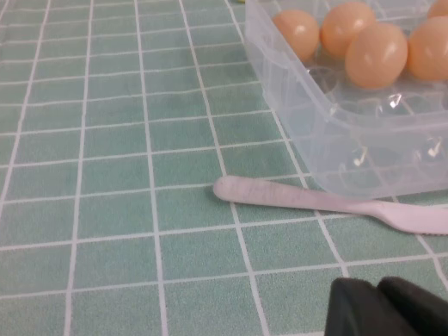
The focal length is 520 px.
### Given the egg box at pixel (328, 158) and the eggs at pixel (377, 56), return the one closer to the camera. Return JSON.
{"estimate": "egg box"}

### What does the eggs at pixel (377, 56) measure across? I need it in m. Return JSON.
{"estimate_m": 0.044}

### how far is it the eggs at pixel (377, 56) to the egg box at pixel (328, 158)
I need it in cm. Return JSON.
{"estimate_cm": 12.9}

